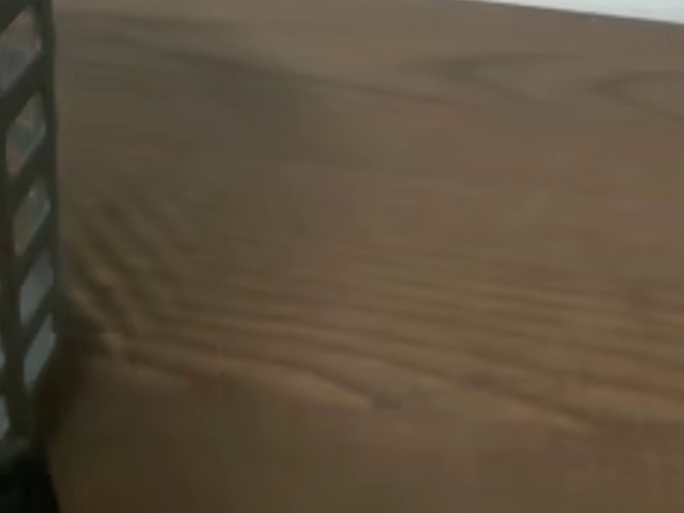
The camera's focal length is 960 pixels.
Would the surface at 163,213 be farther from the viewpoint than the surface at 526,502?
Yes.
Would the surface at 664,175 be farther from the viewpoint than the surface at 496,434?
Yes.
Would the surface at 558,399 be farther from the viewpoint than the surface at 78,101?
No.
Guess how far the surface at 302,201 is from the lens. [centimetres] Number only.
41.2
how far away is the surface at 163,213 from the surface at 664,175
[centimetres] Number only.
22.4
